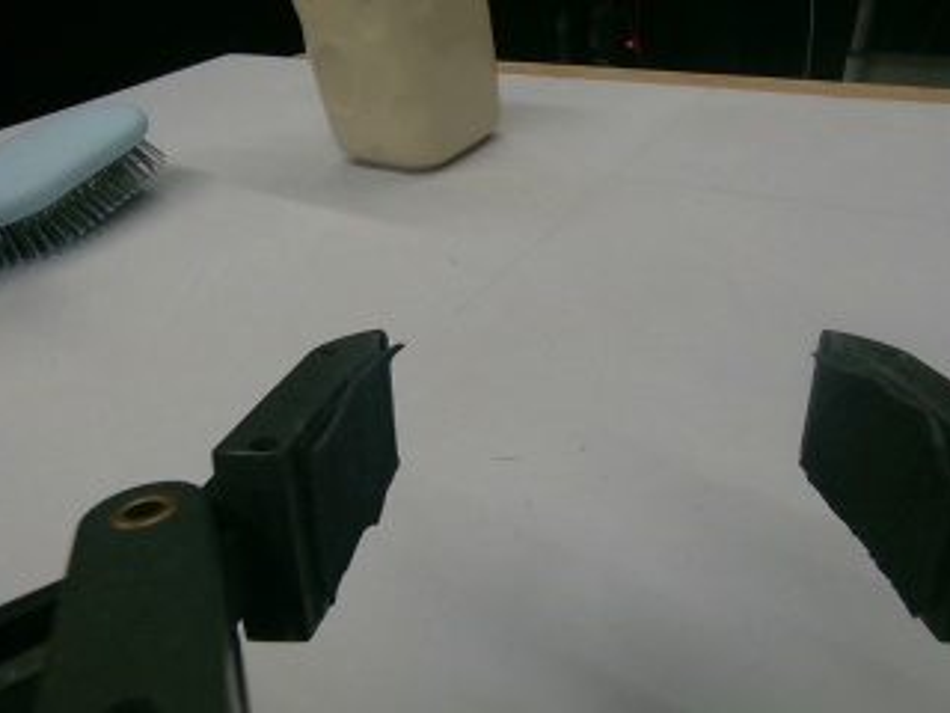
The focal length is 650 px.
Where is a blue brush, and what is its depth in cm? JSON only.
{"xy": [51, 179], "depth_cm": 30.6}
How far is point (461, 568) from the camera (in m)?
0.16
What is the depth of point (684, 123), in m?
0.38
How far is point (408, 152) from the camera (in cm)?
34.4
